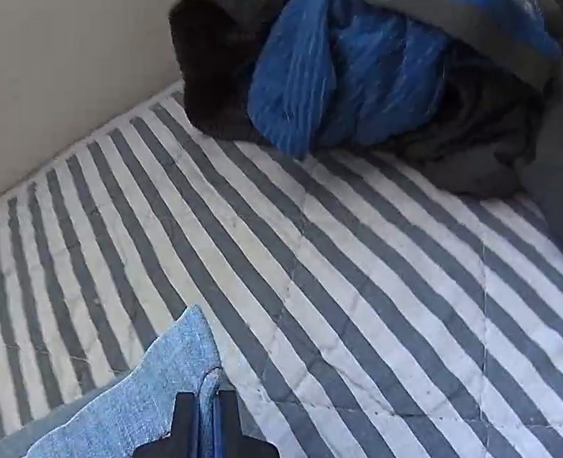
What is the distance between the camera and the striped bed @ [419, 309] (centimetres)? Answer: 20.0
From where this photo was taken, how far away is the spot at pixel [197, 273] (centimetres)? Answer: 23.7
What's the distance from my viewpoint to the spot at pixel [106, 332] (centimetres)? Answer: 22.3
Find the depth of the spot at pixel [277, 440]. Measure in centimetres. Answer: 17.3
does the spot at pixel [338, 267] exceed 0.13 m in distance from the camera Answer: Yep
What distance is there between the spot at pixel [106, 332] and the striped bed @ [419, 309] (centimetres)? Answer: 16.2
